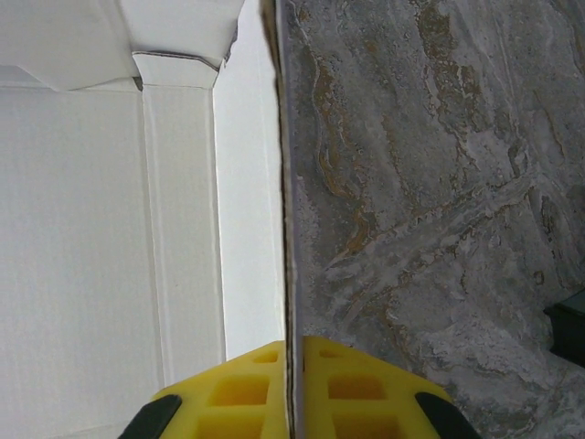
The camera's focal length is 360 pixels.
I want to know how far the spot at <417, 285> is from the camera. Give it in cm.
Its depth is about 26.3 cm.
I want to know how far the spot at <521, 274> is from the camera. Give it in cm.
Its depth is about 29.5 cm.
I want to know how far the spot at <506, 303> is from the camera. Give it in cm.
Its depth is about 29.4 cm.
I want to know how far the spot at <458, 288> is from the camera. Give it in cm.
Its depth is about 27.6 cm.
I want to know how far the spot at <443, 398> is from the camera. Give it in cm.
Its depth is about 6.2 cm.
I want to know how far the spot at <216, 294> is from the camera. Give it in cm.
Its depth is about 21.7 cm.
